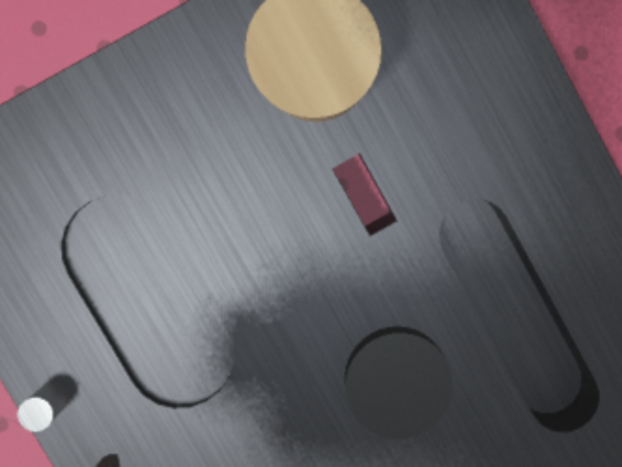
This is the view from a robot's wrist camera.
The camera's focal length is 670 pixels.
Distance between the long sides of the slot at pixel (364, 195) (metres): 0.009 metres
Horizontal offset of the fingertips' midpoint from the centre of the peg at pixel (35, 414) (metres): 0.084 metres
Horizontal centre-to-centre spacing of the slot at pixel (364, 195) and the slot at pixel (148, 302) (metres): 0.067 metres
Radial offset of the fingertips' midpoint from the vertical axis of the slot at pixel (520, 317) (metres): 0.048 metres
